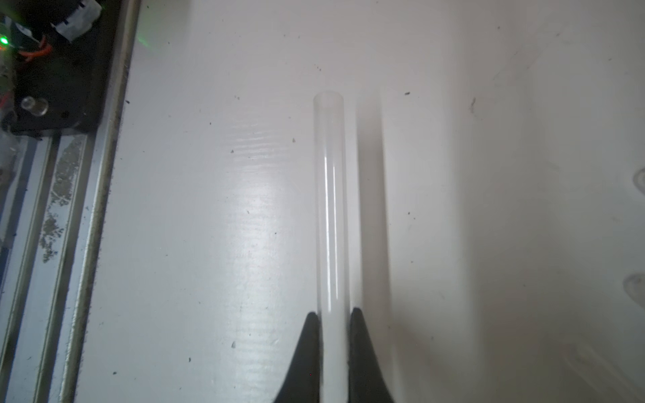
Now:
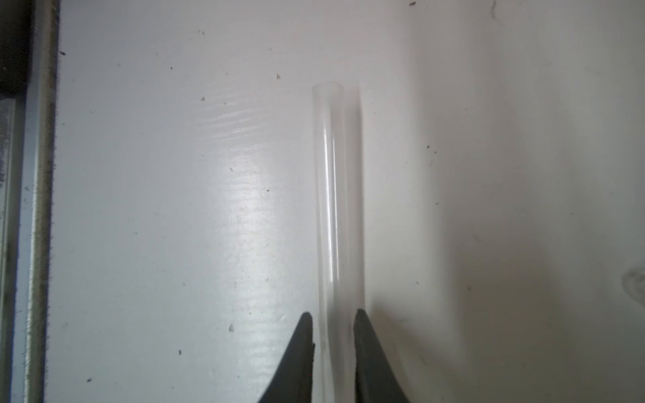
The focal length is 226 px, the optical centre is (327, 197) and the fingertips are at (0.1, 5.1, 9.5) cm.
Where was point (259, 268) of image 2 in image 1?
[261, 297]
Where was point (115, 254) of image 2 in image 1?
[148, 270]
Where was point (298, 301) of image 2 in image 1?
[290, 329]
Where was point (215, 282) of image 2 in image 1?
[224, 304]
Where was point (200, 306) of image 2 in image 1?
[211, 323]
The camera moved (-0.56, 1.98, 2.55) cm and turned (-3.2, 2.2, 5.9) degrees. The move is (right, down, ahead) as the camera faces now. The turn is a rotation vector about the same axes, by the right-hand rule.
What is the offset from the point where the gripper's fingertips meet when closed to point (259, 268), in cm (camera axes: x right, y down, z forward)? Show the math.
In image 1: (261, 297)
Lens distortion: small, but non-square pixels can throw off triangulation
Estimated depth: about 11.2 cm
Right of the camera: about -3.4 cm
Down from the camera: about 3.3 cm
Offset = (right, down, depth) - fingertips = (-3.4, 3.3, 11.2) - (0.1, 5.1, 9.5) = (-3.5, -1.8, 1.7) cm
Between the fingers? no
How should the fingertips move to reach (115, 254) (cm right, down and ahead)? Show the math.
In image 1: (148, 270)
Lens distortion: small
With the camera's turn undone = (148, 270) rotated by (3.2, -2.2, -5.9) degrees = (145, 277)
Parallax in x = 145 - 115 = 30 px
Pixels from centre = 145 - 327 = -182 px
Depth = (focal length * move right - pixels from centre * move ahead) / parallax = (226 * (-0.56) - (-182) * 2.55) / 30 = (-126.56 - (-464.1)) / 30 = 337.54 / 30 = 11.3 cm
Right of the camera: about -10.7 cm
Down from the camera: about 2.6 cm
Offset = (right, down, depth) - fingertips = (-10.7, 2.6, 11.3) - (0.1, 5.1, 9.5) = (-10.8, -2.5, 1.8) cm
Between the fingers? no
